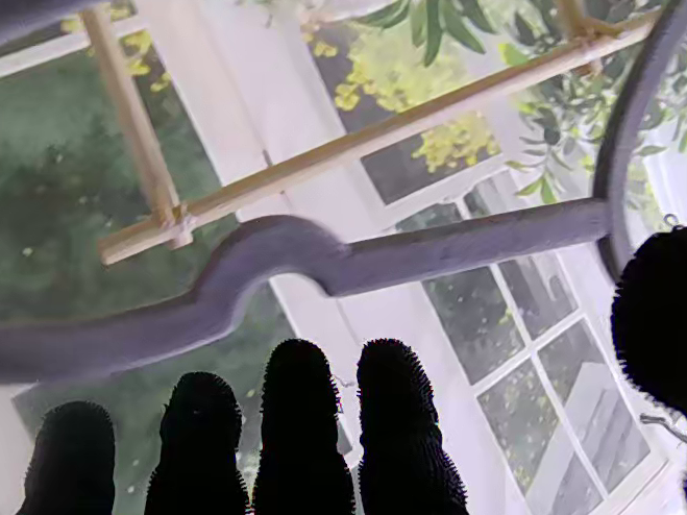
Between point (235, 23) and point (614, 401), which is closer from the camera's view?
point (235, 23)

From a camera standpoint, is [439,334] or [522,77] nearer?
[522,77]

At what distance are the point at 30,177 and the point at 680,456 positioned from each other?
2.341 ft

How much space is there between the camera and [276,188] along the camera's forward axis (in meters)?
0.33

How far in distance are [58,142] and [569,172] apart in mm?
535

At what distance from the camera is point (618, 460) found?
24.02 inches

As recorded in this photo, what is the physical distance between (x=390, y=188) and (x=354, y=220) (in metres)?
0.05

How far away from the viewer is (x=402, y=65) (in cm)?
56.8

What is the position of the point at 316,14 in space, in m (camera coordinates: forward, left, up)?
(0.531, 0.025, 0.217)

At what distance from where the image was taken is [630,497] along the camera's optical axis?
609mm

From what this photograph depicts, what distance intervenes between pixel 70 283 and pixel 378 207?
10.50 inches

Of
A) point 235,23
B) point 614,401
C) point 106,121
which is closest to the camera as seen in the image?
point 106,121

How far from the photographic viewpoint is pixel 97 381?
1.395 feet

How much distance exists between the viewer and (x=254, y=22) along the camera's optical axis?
1.650ft

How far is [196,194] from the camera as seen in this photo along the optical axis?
1.487 ft

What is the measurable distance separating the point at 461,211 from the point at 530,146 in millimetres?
134

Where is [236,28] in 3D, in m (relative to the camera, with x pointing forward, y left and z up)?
(0.494, 0.091, 0.191)

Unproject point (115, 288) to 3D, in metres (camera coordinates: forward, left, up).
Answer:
(0.429, 0.175, -0.024)

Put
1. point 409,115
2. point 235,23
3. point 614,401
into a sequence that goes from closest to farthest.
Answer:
point 409,115, point 235,23, point 614,401

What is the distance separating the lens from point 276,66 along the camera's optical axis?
1.658 feet

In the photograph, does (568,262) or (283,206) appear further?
(568,262)

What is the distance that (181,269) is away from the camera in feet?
1.47

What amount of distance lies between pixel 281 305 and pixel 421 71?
0.27 m
